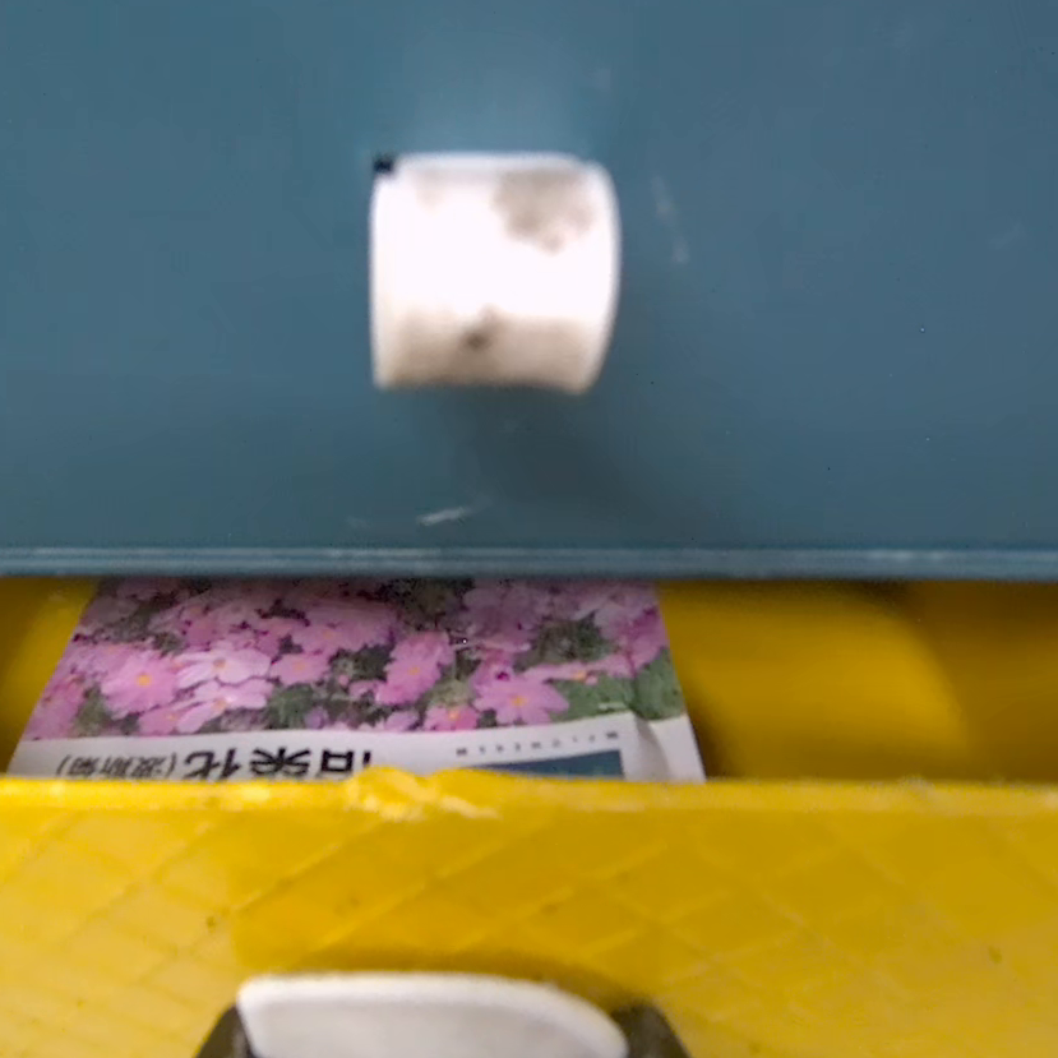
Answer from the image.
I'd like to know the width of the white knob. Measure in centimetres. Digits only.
1.5
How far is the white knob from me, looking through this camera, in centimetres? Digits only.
5.1
